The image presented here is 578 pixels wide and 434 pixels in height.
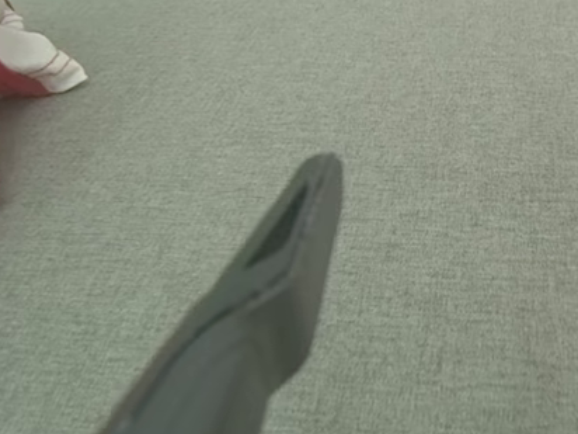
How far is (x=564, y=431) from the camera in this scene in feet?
0.584

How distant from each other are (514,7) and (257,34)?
14.0cm

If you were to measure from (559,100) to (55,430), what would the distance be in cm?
21.6

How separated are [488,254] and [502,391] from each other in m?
0.049

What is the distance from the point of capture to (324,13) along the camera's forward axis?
1.225 feet

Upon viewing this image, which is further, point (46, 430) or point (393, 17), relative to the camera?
point (393, 17)

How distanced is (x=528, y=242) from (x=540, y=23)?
6.49 inches

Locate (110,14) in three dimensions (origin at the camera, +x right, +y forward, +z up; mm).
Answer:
(-101, 419, 118)

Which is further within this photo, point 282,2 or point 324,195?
point 282,2

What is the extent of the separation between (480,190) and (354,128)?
6.4cm

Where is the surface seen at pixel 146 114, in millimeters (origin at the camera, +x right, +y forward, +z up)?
(-61, 319, 46)

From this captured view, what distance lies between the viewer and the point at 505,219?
230mm

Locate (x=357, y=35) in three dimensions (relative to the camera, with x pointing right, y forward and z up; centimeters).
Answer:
(3.4, 34.4, 9.3)

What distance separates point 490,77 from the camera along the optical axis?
0.295 meters

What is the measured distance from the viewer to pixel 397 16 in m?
0.358

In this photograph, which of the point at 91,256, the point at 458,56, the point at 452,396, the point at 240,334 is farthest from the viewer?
the point at 458,56

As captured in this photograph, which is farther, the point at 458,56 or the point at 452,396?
the point at 458,56

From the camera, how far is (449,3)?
36.3 cm

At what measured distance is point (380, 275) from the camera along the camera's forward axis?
226 mm

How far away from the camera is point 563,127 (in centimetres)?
25.8

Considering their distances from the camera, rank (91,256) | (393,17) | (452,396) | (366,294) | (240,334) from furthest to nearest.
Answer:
(393,17), (91,256), (366,294), (452,396), (240,334)

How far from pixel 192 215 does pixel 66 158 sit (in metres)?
0.073

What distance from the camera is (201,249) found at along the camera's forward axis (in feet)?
0.820
